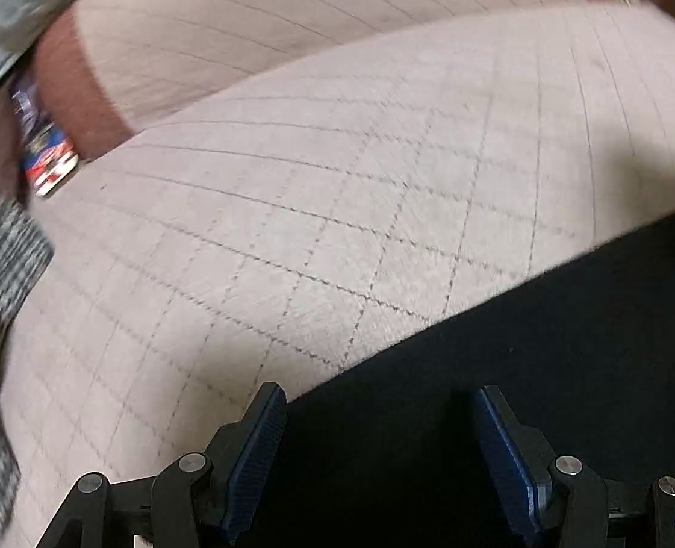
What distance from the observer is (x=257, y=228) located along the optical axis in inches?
7.86

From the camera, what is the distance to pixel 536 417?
10.9 centimetres

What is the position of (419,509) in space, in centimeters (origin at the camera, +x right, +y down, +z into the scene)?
(2.6, 7.9, 10.3)

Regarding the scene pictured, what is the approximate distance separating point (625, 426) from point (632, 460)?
0.01m

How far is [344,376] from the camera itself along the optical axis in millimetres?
141

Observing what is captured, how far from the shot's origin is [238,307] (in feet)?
0.58

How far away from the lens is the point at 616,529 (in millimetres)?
50

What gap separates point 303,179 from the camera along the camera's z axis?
211mm

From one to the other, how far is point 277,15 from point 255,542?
411 mm

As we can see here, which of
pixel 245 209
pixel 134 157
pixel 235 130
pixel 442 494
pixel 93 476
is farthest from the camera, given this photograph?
pixel 134 157

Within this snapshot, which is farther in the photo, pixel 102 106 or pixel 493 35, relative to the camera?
pixel 102 106

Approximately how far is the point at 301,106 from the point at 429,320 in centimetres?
19.2

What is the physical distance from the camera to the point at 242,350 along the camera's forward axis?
6.41 inches

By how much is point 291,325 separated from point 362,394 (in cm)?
4.8

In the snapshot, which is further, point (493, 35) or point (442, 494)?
point (493, 35)

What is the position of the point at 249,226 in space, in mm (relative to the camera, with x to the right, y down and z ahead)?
(-49, -27, 202)

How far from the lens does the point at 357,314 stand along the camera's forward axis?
0.523 ft

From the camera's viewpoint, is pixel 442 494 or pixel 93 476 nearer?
pixel 93 476

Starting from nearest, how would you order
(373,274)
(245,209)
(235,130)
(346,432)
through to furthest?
(346,432), (373,274), (245,209), (235,130)

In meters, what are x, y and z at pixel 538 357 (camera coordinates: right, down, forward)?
(0.075, 0.031, 0.121)

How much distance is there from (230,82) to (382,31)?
0.17 meters

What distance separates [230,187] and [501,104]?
18.6 cm

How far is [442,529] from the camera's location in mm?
97
